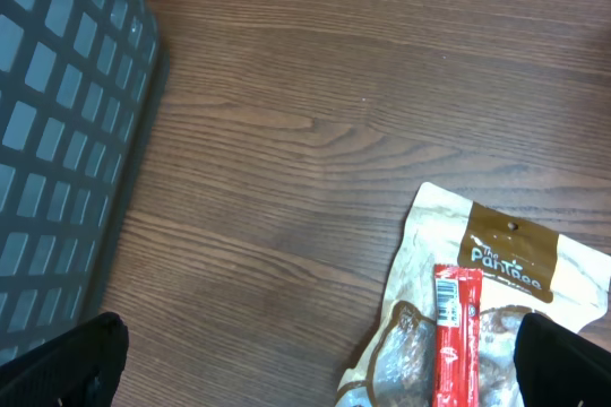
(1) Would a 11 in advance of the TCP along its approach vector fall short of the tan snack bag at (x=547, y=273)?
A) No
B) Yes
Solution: A
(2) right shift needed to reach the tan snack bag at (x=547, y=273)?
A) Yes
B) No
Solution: A
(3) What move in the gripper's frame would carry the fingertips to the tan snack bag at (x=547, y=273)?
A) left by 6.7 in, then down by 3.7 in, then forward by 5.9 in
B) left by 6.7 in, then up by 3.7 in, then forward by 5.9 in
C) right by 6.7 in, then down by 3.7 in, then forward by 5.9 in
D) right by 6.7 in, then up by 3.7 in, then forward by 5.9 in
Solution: C
